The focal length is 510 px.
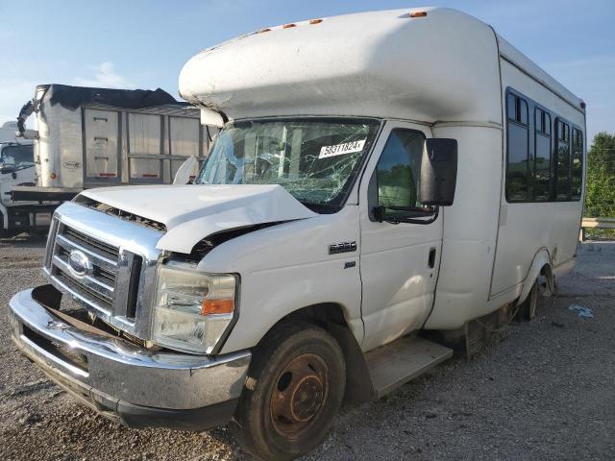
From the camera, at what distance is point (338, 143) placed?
12.2 ft

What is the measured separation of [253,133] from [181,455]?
2.48 metres

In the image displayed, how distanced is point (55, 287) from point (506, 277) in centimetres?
401

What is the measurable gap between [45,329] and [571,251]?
6.90 meters

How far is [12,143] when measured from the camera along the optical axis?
13.5 metres

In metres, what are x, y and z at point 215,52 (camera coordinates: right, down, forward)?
(-0.79, -1.54, 4.38)

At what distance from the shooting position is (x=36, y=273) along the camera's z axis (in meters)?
8.69

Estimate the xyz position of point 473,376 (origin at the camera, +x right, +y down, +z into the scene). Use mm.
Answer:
(1540, 1352, 4719)

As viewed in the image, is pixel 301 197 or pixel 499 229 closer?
pixel 301 197

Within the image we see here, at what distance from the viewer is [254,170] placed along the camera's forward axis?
404 centimetres

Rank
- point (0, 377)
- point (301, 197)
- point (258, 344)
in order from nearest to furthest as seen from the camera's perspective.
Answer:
1. point (258, 344)
2. point (301, 197)
3. point (0, 377)

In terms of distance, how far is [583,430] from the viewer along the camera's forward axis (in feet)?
12.2

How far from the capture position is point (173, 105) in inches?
495

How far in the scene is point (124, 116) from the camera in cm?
1218

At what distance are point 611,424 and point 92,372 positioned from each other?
12.1 ft

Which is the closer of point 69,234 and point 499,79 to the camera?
point 69,234

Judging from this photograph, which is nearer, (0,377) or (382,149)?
(382,149)

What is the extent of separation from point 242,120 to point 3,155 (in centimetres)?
1154

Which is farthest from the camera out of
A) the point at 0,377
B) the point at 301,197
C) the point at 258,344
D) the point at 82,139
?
the point at 82,139

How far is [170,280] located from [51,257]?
1508 mm

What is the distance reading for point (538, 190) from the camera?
5.64 metres

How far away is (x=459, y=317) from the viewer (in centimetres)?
442

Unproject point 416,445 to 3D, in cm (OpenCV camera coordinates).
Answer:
(74, 147, 347)
